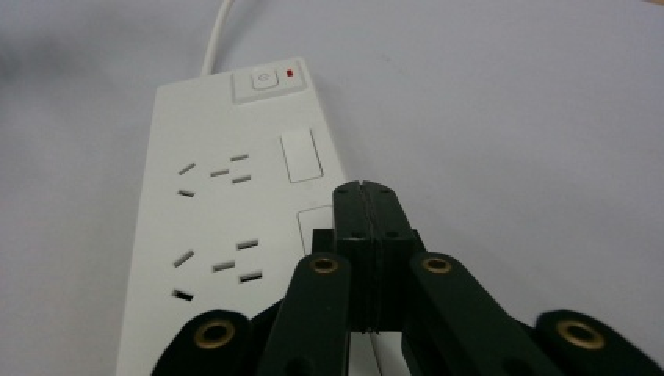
- Give me the range from the camera to the surface at (39, 318).
- 13.5 centimeters
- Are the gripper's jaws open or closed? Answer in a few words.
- They are closed.
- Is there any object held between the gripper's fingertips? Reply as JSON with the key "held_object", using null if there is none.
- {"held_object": null}
- how far away is the surface at (641, 270) from the camera in this shot
- 12.8 centimeters
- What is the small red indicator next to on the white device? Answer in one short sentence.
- The small red indicator is next to the button at the top of the device.
- whats closer to the camera the surface at (223, 201) or the switch located at (263, 80)
- the surface at (223, 201)
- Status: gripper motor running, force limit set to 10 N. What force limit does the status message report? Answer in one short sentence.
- The force limit is set to 10 N.
